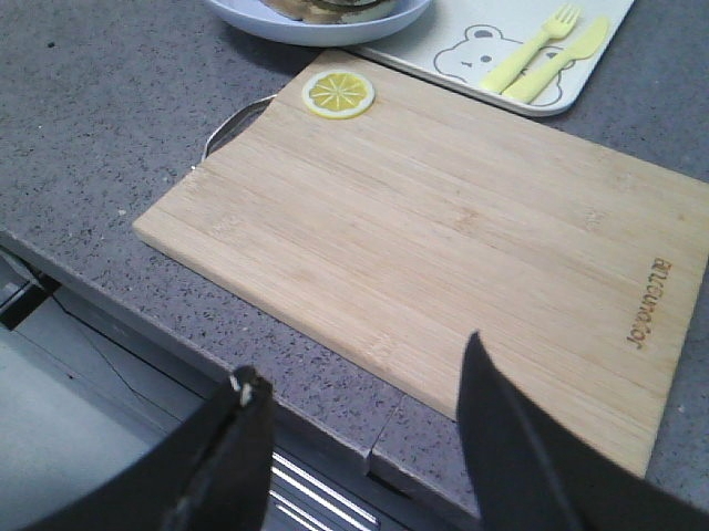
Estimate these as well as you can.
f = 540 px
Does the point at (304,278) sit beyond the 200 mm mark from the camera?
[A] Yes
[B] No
[A]
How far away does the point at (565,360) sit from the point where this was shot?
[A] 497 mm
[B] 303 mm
[B]
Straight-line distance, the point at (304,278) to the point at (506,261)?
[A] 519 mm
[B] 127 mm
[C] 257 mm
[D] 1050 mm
[B]
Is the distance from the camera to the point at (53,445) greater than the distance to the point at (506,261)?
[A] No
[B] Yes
[B]
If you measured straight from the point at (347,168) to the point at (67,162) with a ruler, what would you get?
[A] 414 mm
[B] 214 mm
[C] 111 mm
[B]
